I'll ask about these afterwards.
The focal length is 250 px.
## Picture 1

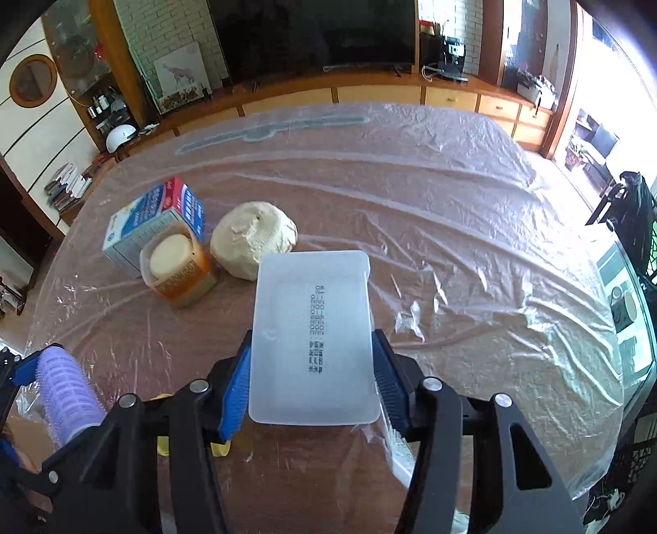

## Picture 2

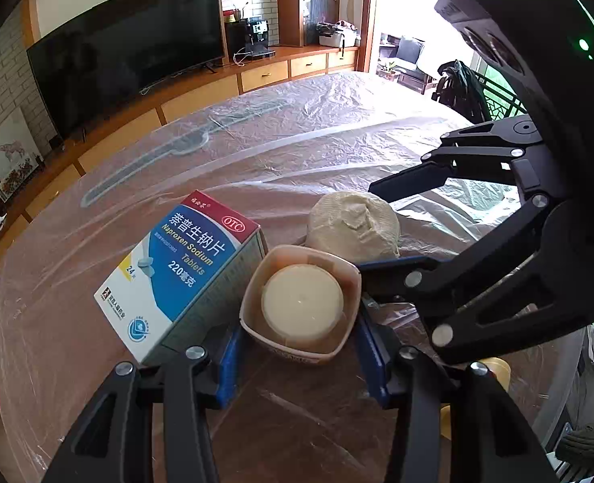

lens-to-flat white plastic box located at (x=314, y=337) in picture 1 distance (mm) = 105
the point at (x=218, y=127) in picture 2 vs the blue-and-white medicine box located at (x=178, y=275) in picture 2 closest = blue-and-white medicine box located at (x=178, y=275) in picture 2
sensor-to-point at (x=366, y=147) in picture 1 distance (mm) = 228
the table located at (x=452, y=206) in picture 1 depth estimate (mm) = 176
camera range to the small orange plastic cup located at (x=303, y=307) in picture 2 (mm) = 94
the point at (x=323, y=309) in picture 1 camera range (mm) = 111
